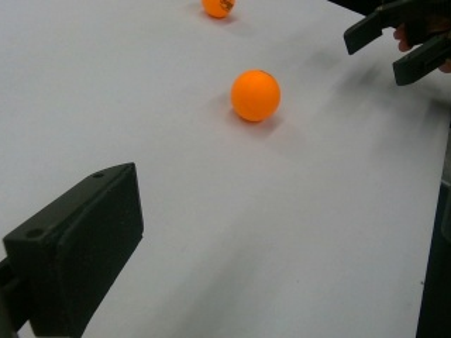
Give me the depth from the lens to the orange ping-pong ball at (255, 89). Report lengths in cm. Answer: Approximately 22.8 cm.
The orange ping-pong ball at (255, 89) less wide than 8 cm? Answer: yes
